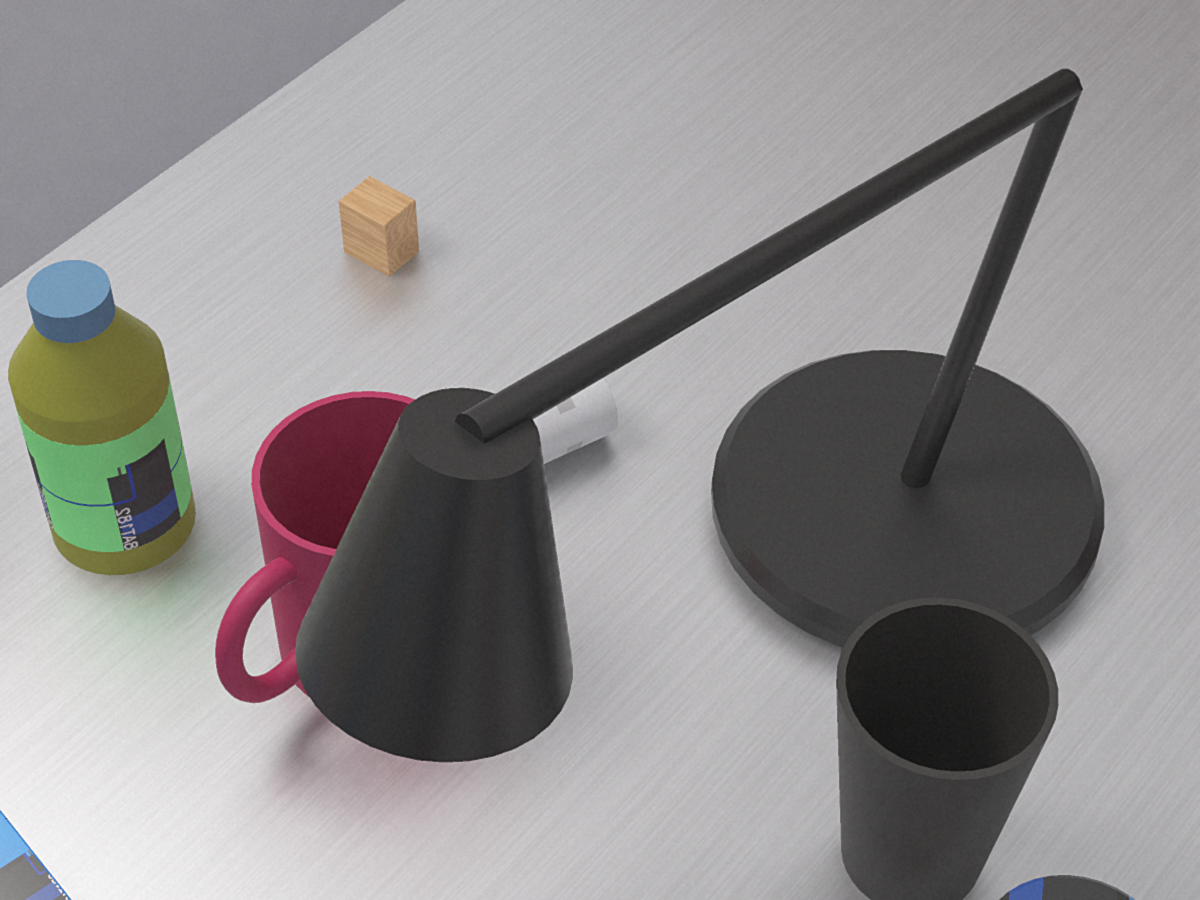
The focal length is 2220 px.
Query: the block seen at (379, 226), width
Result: 4 cm
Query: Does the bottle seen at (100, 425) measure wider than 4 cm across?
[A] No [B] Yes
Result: B
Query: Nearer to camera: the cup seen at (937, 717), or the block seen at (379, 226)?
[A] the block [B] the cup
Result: B
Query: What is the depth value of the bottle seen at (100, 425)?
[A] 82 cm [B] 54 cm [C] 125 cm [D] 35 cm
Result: A
